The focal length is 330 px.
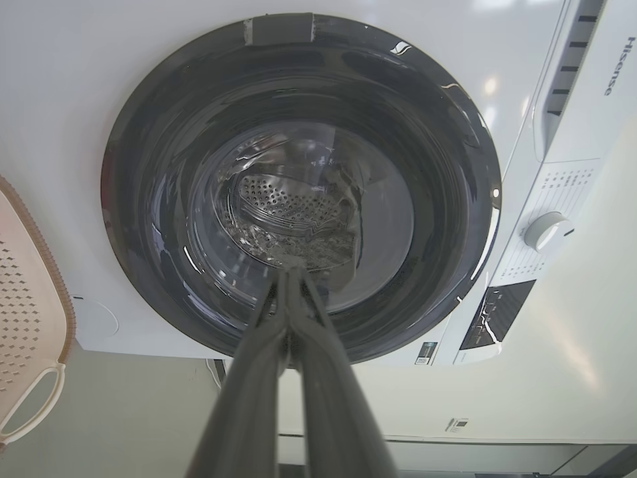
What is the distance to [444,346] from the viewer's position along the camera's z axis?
566 millimetres

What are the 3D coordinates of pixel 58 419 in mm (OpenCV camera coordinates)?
(-494, 346, 565)

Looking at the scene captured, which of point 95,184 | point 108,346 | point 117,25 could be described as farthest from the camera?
point 108,346

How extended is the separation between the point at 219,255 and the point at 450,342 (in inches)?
15.97

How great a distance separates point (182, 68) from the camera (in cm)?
28.2

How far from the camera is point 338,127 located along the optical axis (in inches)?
13.29

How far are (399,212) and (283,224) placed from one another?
153 mm

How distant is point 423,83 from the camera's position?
0.942 feet

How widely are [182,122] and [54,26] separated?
15.5 centimetres

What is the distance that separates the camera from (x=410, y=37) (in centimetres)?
29.1

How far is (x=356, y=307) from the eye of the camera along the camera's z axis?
47.9 centimetres

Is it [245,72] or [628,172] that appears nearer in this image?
[245,72]

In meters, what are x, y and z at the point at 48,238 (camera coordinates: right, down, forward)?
(-0.395, -0.001, 0.433)

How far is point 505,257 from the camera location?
0.451 meters

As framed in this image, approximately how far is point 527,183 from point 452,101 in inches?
6.28

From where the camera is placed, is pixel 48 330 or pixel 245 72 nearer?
pixel 245 72

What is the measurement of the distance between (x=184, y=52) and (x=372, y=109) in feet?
0.607

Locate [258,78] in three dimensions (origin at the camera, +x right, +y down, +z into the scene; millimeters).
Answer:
(-56, -150, 291)

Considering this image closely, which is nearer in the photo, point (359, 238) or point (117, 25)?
point (117, 25)

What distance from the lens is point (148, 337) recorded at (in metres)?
0.567

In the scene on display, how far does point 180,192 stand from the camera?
1.224 ft

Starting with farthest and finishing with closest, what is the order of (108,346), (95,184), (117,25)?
(108,346) → (95,184) → (117,25)

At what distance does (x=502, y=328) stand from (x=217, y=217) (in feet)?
1.582
